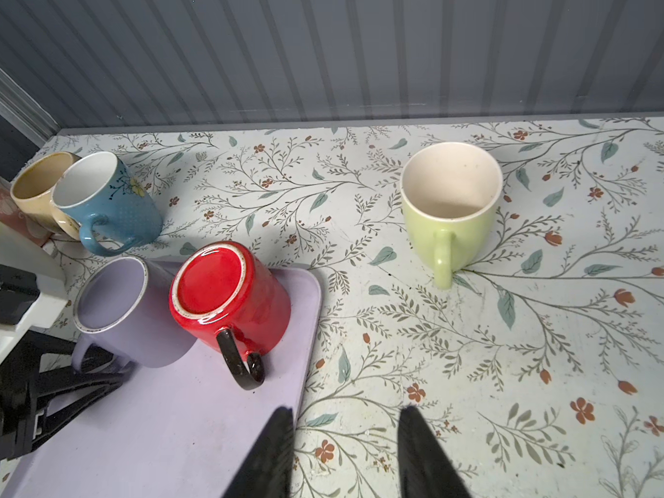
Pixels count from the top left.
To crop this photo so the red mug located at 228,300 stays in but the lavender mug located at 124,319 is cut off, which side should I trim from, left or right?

left

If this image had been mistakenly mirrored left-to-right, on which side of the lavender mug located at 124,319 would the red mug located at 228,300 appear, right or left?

left

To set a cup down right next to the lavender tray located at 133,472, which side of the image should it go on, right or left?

left

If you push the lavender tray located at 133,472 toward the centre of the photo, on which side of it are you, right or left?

left

